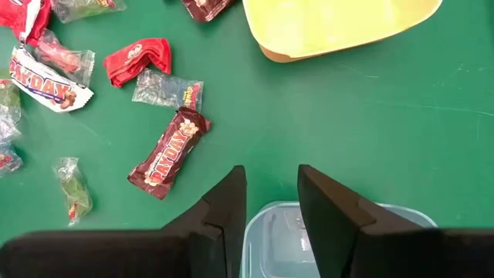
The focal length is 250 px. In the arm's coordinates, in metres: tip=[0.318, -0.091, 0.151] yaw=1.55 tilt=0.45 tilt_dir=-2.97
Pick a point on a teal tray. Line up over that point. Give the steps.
Teal tray: pixel (282, 245)
Where the gripper would land: (269, 168)
Gap right in the image ~ 0.014 m
Gap up in the image ~ -0.079 m
Image right, in the arm's axes = (cos(yaw), sin(yaw)) = (cos(1.55), sin(1.55)) = (0.021, 1.000)
Image up, in the arm's axes = (-sin(yaw), cos(yaw)) = (-1.000, 0.021)
Move = gap right * image right + gap up * image up = 0.014 * (0.021, 1.000) + (-0.079) * (-1.000, 0.021) = (0.079, 0.012) m
Target = tip + move = (0.318, -0.091) + (0.079, 0.012) = (0.397, -0.079) m
Distance to move = sqrt(0.079**2 + 0.012**2) = 0.080 m
Already lined up (within 0.02 m)? 0.080 >= 0.02, so no
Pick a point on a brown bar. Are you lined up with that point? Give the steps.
Brown bar: pixel (167, 151)
Where the gripper would land: (269, 168)
Gap right in the image ~ -0.098 m
Gap up in the image ~ 0.017 m
Image right, in the arm's axes = (cos(yaw), sin(yaw)) = (cos(1.55), sin(1.55)) = (0.021, 1.000)
Image up, in the arm's axes = (-sin(yaw), cos(yaw)) = (-1.000, 0.021)
Move = gap right * image right + gap up * image up = -0.098 * (0.021, 1.000) + 0.017 * (-1.000, 0.021) = (-0.019, -0.098) m
Target = tip + move = (0.318, -0.091) + (-0.019, -0.098) = (0.299, -0.189) m
Distance to move = sqrt((-0.019)**2 + (-0.098)**2) = 0.100 m
Lined up (within 0.02 m)? 0.100 >= 0.02, so no
